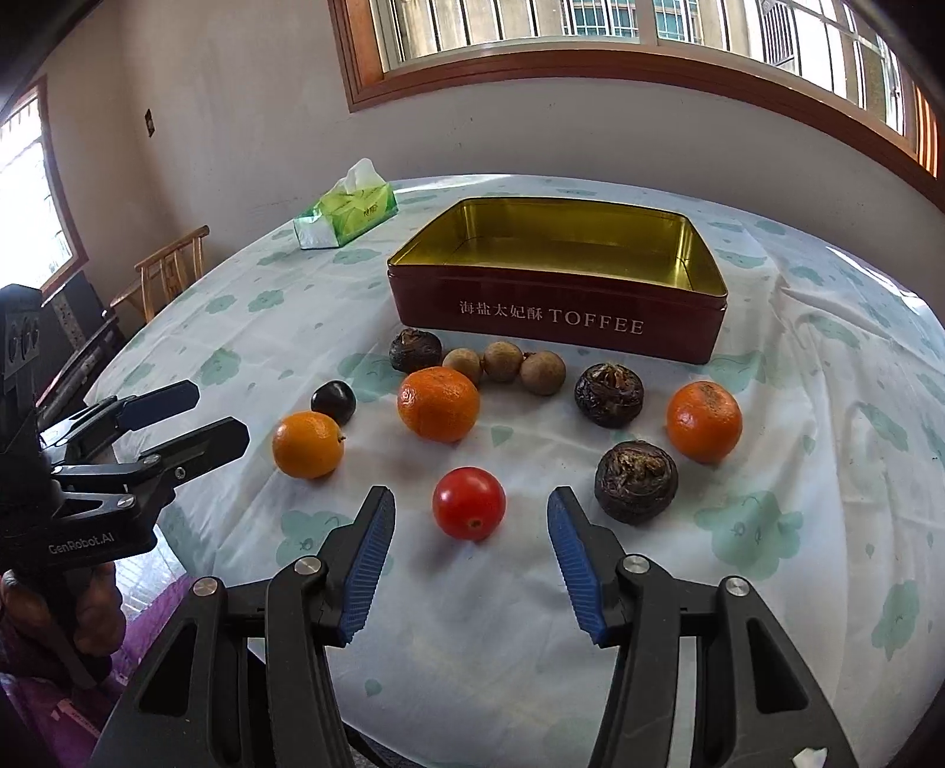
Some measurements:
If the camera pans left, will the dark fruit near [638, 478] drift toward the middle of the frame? no
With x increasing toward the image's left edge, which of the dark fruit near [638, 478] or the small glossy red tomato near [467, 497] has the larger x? the small glossy red tomato
